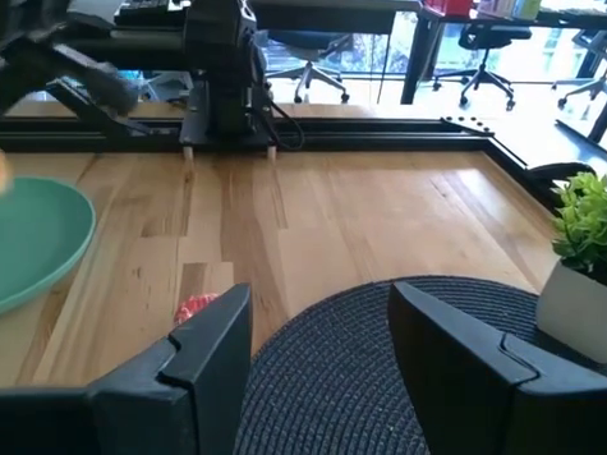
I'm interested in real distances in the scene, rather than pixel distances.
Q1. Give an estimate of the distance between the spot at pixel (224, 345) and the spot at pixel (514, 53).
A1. 165.1 inches

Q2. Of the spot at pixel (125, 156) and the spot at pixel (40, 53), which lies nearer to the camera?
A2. The spot at pixel (40, 53)

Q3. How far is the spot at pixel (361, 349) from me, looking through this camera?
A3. 12.0 inches

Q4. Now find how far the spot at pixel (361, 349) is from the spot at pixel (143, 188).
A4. 11.8 inches

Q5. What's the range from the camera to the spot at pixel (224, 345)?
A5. 2.9 inches

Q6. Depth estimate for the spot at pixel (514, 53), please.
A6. 140.3 inches

